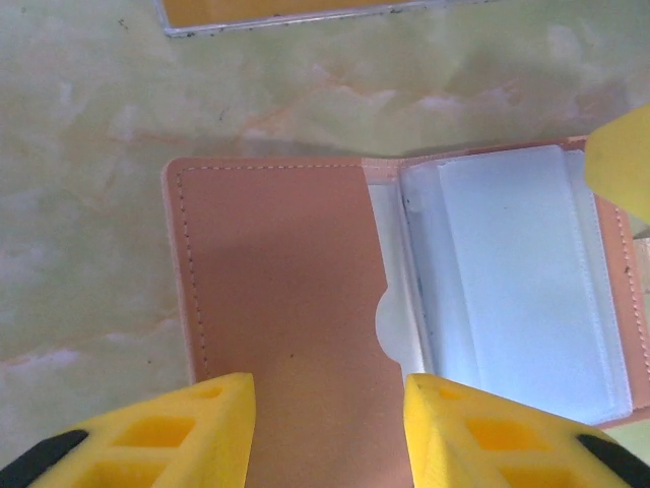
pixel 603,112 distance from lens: 6 inches
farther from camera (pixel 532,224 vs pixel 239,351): pixel 532,224
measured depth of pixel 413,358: 5 inches
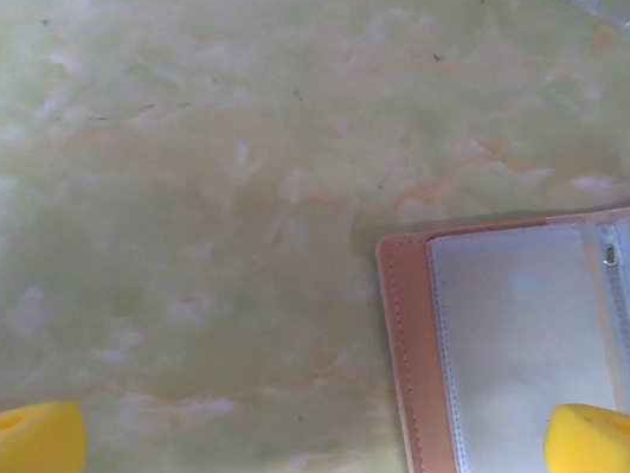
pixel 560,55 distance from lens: 7 inches
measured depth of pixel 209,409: 6 inches
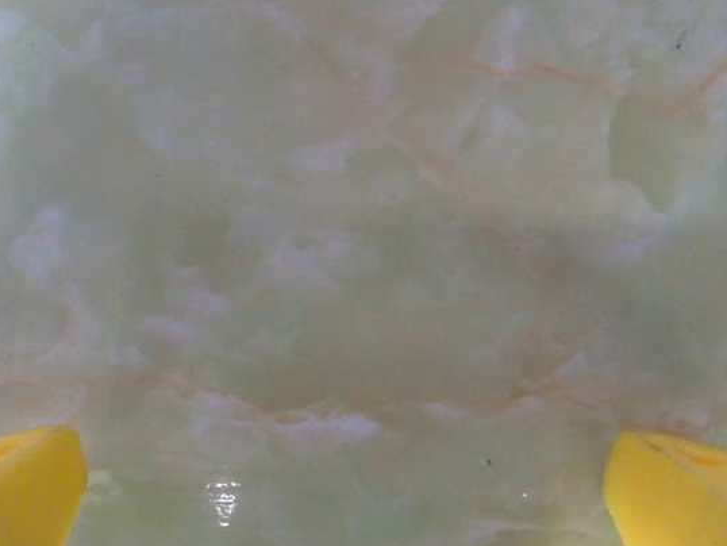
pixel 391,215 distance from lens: 4 inches
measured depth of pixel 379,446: 4 inches
